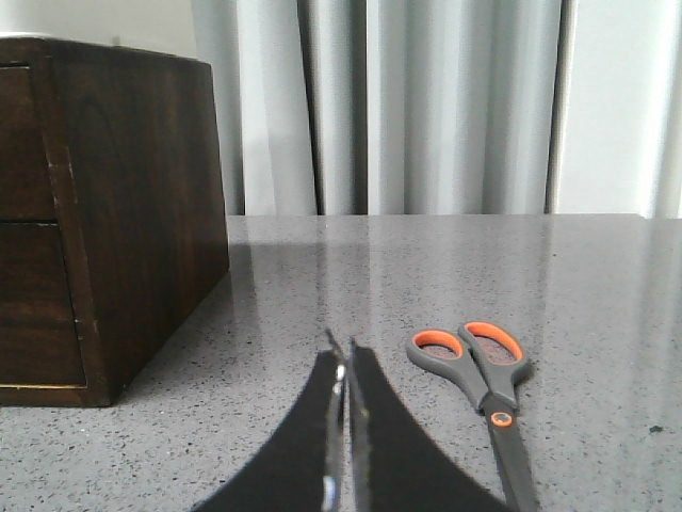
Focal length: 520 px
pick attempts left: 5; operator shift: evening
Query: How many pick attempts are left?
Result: 5 pick attempts
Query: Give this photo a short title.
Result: Scissors on a speckled grey countertop
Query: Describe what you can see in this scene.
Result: A pair of scissors lies on a speckled grey surface, with a dark wooden piece of furniture standing to the left. Pale, vertical curtain-like folds fill the background. The dark gripper reaches in from the bottom of the view.
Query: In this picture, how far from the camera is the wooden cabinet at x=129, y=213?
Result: 331 mm
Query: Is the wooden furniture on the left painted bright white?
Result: No, it's dark brown.
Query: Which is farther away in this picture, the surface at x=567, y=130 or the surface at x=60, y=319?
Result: The surface at x=567, y=130
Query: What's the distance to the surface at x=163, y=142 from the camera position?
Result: 379 mm
